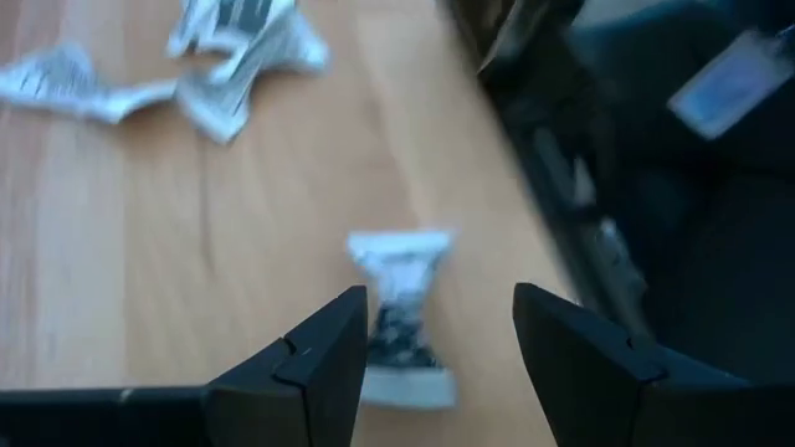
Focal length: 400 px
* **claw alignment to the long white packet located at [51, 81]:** left: 0.135 m, up: 0.056 m
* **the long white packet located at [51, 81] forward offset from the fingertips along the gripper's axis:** 0.055 m
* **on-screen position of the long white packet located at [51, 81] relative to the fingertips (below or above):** above
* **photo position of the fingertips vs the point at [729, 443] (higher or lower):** higher
